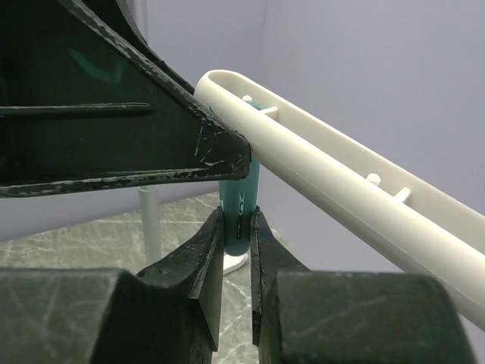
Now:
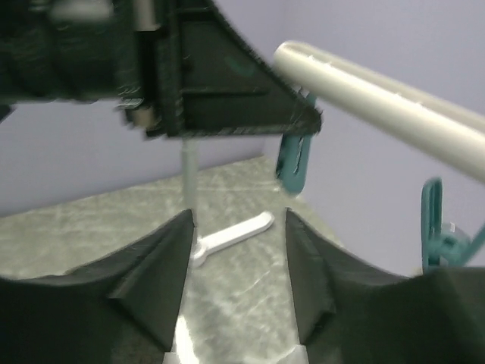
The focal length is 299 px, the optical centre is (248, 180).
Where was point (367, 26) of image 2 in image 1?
[340, 62]
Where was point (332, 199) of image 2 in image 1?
[308, 234]
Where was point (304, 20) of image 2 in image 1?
[278, 53]
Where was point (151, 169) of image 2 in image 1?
[118, 201]
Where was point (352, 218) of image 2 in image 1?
[329, 256]
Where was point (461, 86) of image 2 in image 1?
[434, 127]
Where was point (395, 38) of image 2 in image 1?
[367, 75]
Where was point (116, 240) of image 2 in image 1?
hidden
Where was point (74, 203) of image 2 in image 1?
[29, 239]
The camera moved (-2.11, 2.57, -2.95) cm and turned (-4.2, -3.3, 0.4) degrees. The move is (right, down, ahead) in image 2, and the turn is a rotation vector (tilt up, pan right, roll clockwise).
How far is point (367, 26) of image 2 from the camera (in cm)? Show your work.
In image 1: (340, 62)
Lens distortion: small
With the camera's turn undone = (340, 62) rotated by (4.2, 3.3, -0.4) degrees = (362, 32)
Shift in y = 32 - 26 = 6 px, too small to triangulate
Depth ~ 47.6 cm
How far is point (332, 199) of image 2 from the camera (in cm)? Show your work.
In image 1: (308, 234)
Lens distortion: small
With the camera's turn undone = (308, 234) rotated by (4.2, 3.3, -0.4) degrees = (326, 212)
Shift in y = 212 - 199 = 13 px
Pixels from centre = 212 - 180 = 32 px
Depth = (focal length * move down - pixels from centre * move ahead) / shift = (299 * 2.57 - 32 * (-2.95)) / 13 = (768.43 - (-94.4)) / 13 = 862.83 / 13 = 66.4 cm
